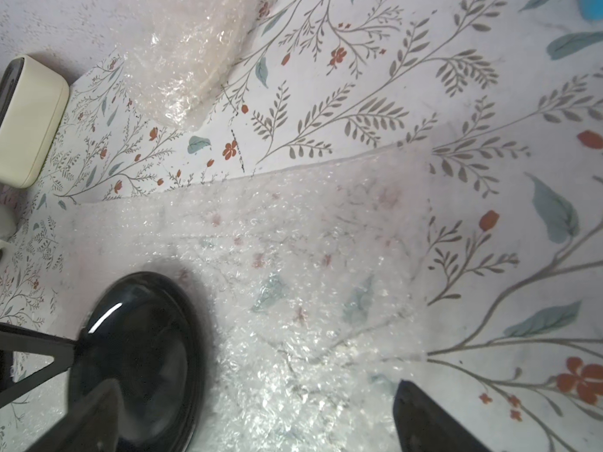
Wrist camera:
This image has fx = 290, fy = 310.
In the tool frame, the bubble wrap at [196, 13] is offset from the fingertips by 5.7 centimetres left, 13.4 centimetres up and 24.5 centimetres forward.
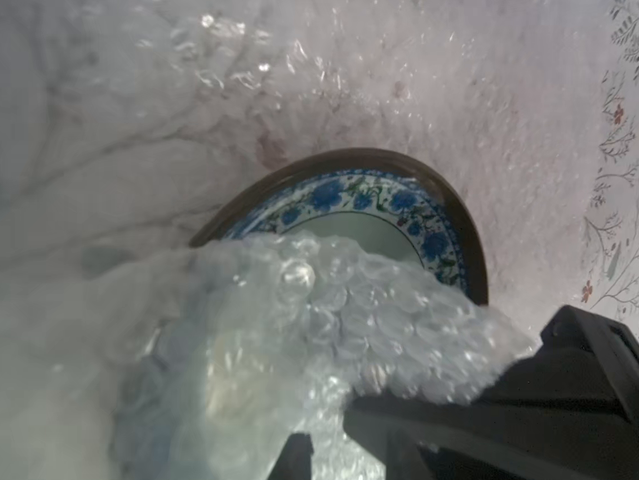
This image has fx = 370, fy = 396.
In the tool frame, the plate at [367, 195] is offset from the fingertips by 0.0 centimetres left, 4.2 centimetres up and 6.1 centimetres forward.
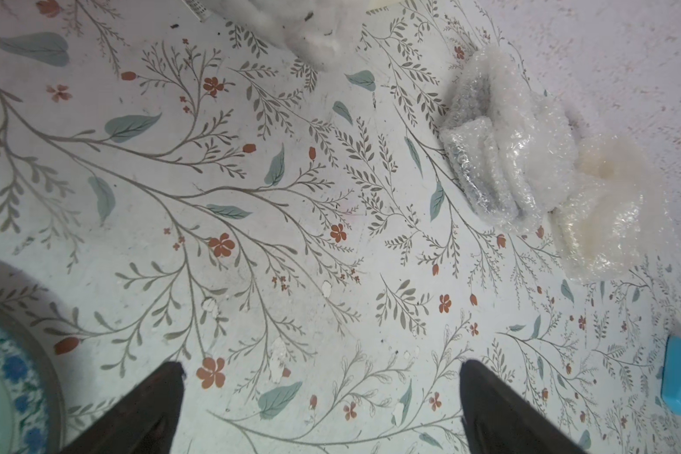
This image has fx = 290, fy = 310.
In the tool frame, the bubble wrap at [506, 132] is offset from the fingertips by 15.6 centimetres right, 2.8 centimetres up and 20.4 centimetres forward.
